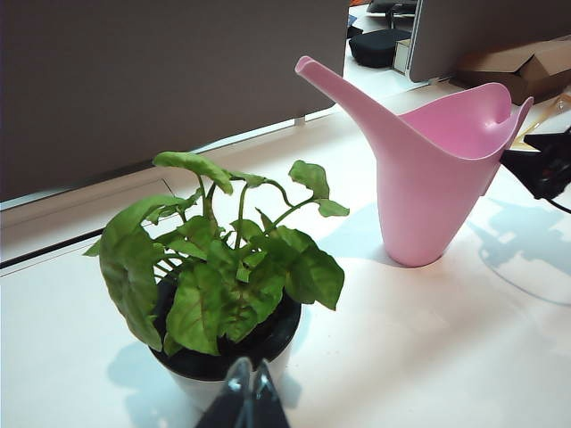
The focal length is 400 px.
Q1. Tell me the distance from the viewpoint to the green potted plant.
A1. around 25.3 centimetres

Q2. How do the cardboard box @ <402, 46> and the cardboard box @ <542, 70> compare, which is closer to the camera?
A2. the cardboard box @ <542, 70>

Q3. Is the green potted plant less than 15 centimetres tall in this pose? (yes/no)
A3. no

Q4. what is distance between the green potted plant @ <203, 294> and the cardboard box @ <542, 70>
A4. around 92.4 centimetres

